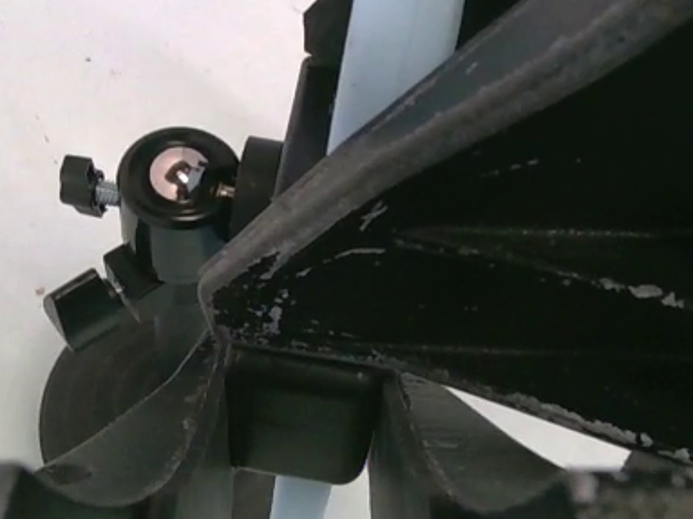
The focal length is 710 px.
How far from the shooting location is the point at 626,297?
3.10 inches

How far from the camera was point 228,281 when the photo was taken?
0.10m

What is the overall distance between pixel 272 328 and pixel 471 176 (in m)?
0.04

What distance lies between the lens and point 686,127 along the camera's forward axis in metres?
0.07

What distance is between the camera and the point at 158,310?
0.17 m

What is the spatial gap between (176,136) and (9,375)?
0.617 feet

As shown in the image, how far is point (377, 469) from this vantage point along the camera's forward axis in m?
0.11

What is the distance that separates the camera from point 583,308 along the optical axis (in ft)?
0.27

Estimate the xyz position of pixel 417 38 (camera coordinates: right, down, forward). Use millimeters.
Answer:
(8, -27, 84)

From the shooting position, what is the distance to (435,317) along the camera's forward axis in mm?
92

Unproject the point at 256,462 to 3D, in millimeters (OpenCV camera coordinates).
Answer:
(-16, 35, 125)

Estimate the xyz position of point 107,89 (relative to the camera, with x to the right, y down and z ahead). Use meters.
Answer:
(-0.130, -0.092, 0.375)

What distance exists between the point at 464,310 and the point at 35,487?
0.06m

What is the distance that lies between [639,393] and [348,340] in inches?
1.47

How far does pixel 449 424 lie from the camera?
0.291 feet

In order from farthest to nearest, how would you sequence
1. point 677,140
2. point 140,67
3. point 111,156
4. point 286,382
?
1. point 140,67
2. point 111,156
3. point 286,382
4. point 677,140

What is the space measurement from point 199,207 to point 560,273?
3.60 inches

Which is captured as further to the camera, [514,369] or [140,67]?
[140,67]

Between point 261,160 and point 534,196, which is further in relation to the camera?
point 261,160

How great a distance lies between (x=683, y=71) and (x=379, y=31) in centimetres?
3.7

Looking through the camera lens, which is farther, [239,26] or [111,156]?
[239,26]

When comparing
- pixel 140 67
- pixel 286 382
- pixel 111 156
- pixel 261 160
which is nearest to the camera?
pixel 286 382

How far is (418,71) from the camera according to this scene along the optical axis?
0.273 feet
